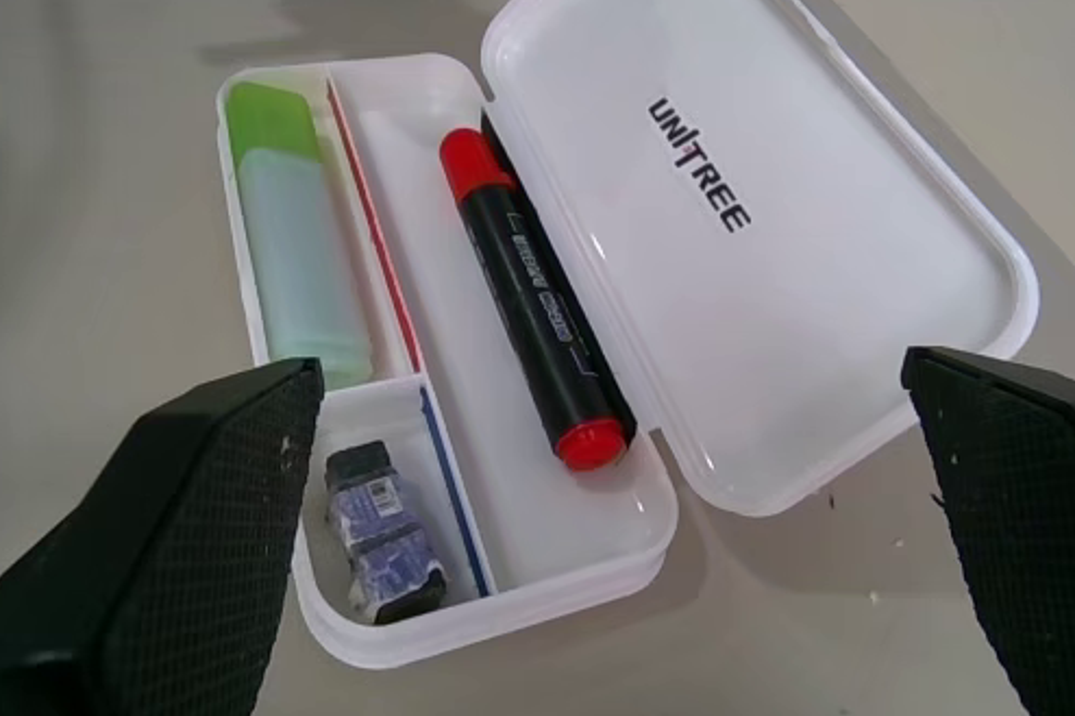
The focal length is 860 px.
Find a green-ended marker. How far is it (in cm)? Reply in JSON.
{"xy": [310, 303], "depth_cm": 22.6}
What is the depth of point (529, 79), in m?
0.288
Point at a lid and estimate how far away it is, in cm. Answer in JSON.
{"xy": [760, 233], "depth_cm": 21.7}
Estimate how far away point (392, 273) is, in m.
0.240
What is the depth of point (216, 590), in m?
0.071
